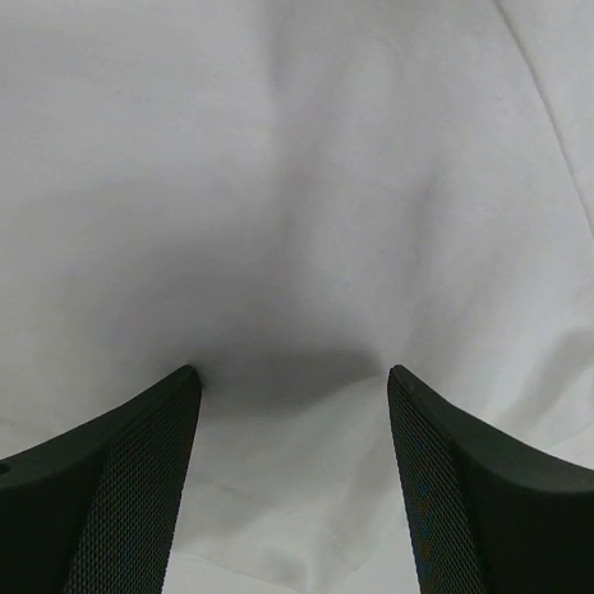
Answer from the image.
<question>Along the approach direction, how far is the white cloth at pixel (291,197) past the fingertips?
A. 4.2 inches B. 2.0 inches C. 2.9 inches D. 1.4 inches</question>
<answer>D.</answer>
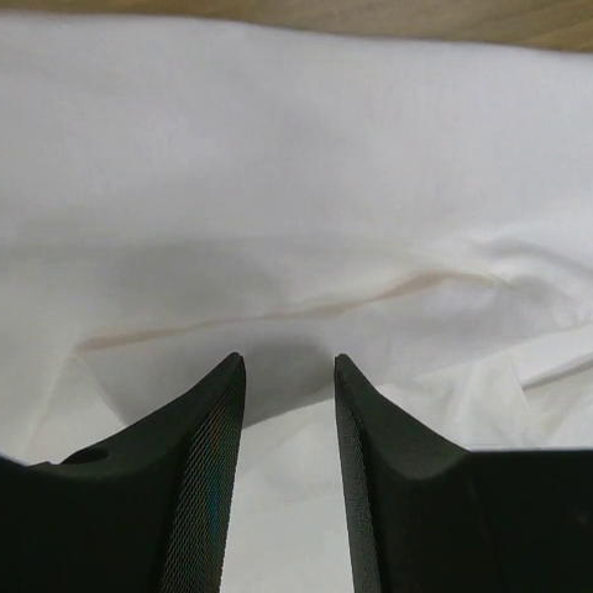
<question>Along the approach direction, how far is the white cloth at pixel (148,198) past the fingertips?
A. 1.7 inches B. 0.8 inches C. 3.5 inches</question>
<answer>A.</answer>
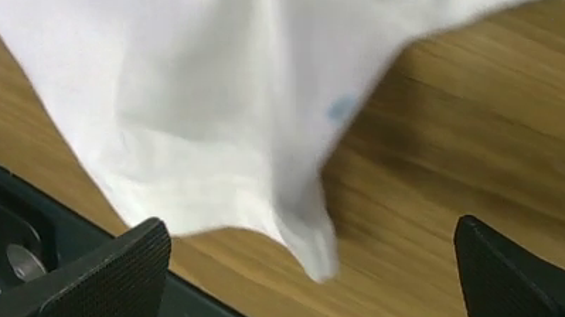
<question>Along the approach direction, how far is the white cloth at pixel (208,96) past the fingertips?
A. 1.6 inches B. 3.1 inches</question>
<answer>A.</answer>
